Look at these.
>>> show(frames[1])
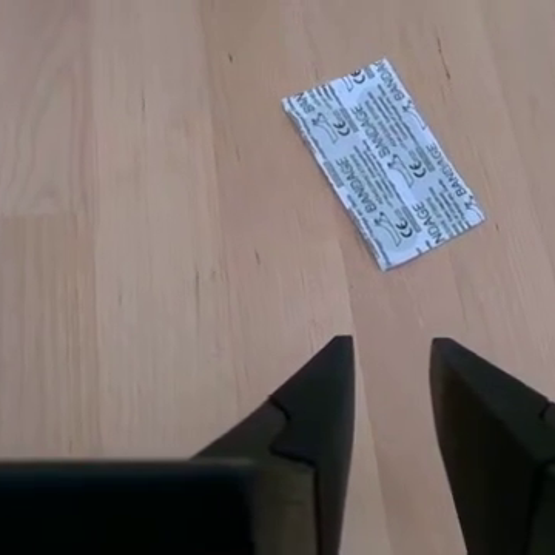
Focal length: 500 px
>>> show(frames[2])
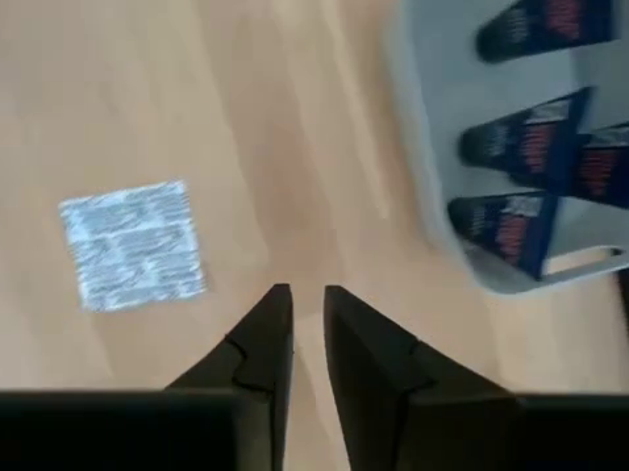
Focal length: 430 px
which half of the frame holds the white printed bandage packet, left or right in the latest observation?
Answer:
left
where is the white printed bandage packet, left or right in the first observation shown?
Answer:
right
